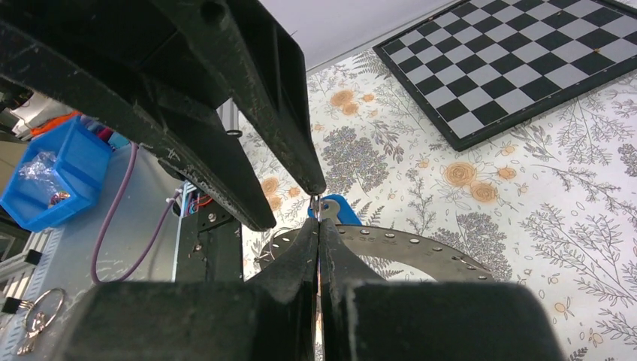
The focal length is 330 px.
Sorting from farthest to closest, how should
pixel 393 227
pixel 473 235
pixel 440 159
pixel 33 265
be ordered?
pixel 33 265 → pixel 440 159 → pixel 393 227 → pixel 473 235

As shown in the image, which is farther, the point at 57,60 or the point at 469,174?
the point at 469,174

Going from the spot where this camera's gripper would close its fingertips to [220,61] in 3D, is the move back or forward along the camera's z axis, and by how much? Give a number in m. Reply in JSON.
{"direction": "back", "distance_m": 0.032}

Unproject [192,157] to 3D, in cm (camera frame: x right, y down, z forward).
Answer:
(-5.3, -1.1, 13.4)

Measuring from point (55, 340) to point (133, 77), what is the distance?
0.642m

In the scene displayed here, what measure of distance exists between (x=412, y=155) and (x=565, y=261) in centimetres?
22.5

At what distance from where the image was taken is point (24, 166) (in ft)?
2.410

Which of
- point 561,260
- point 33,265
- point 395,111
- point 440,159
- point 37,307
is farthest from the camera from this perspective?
point 33,265

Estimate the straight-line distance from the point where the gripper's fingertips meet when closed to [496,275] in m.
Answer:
0.287

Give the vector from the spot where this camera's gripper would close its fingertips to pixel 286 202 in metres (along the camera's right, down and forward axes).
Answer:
(-0.055, 0.011, 0.373)

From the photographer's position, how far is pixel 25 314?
0.615 meters

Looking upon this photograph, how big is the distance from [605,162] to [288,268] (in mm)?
441

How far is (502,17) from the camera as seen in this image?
544 millimetres

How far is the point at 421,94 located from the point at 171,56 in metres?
0.451

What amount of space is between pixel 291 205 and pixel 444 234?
0.233 meters

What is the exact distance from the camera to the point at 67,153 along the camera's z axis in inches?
28.01

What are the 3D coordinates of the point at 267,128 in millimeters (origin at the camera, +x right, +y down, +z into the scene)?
(-22, -22, 130)

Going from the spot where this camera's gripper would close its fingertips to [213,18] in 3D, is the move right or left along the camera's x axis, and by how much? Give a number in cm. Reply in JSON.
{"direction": "left", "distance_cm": 3.6}

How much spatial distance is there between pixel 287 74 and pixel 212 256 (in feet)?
1.391

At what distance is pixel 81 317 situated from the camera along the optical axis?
32 millimetres

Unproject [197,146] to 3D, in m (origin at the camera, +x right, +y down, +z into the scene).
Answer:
(-0.053, -0.016, 0.139)

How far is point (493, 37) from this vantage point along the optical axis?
1.717 ft

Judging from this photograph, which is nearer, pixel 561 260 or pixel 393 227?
pixel 561 260

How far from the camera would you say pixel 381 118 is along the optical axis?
54.6 centimetres

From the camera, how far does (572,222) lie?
348 mm

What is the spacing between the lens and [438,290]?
34 millimetres
